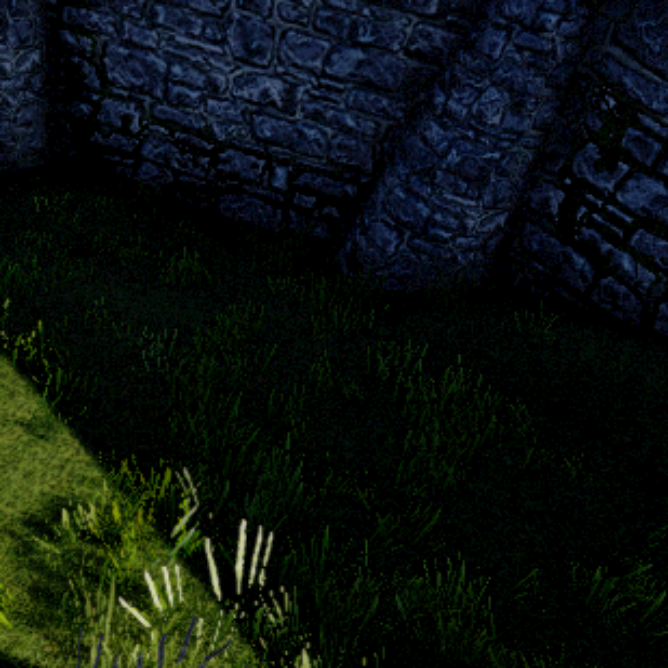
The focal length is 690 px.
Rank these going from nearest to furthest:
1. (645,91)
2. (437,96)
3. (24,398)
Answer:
1. (24,398)
2. (645,91)
3. (437,96)

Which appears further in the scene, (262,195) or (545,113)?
(262,195)

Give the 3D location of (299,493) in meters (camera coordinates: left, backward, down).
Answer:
(0.34, -6.22, 1.37)

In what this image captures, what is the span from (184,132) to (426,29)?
440 cm

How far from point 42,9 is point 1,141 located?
7.51 feet

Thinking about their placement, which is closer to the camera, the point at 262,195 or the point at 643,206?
the point at 643,206

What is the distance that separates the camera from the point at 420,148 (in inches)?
410

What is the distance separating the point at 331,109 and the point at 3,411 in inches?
291

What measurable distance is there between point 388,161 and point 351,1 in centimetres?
269

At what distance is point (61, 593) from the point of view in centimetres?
488

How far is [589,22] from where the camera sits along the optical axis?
31.7ft

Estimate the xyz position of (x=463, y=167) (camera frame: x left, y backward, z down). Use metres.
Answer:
(-1.80, -10.14, -2.43)

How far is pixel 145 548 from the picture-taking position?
18.0 ft

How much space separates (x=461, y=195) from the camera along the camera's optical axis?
33.9 feet

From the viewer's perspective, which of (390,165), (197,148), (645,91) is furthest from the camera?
(197,148)

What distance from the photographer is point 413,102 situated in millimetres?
11031

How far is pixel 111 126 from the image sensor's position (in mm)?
11829

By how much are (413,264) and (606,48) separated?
387cm

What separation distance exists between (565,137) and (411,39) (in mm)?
2652

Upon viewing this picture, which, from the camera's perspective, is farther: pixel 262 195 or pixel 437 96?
pixel 262 195

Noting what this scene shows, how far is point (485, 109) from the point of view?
984 cm

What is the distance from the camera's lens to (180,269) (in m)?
10.2

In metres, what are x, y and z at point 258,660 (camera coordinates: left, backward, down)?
(0.57, -5.08, 2.26)
